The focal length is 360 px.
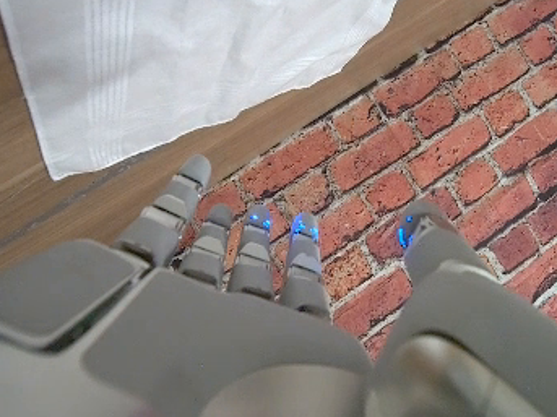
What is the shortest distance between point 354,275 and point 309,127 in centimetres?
26.0

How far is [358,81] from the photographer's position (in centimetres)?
62.1

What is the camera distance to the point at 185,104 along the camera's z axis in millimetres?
337

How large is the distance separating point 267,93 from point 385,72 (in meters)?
0.351

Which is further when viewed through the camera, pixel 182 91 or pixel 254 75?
pixel 254 75

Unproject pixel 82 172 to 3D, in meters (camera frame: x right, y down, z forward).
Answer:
(-0.177, -0.030, 0.332)

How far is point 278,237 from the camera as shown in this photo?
2.056 feet

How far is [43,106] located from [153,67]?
7.5cm

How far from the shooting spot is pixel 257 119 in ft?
1.594

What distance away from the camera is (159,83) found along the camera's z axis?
11.24 inches

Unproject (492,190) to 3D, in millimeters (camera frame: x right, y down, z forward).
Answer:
(404, -31, 668)

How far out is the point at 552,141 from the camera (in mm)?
693

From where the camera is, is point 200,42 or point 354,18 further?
point 354,18

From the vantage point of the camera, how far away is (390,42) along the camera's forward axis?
0.549 meters

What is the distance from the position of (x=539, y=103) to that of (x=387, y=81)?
312 mm

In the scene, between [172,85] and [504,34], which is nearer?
[172,85]

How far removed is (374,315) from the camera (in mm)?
620

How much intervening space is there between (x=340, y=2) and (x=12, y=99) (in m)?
0.276

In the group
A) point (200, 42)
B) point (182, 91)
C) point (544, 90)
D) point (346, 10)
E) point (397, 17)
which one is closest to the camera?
point (200, 42)

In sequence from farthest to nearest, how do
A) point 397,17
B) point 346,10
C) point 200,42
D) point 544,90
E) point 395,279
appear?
point 544,90 > point 395,279 > point 397,17 > point 346,10 > point 200,42

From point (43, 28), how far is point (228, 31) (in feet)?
0.421

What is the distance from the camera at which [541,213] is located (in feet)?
2.201

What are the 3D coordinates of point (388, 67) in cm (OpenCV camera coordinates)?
(20.7, -24.4, 66.9)
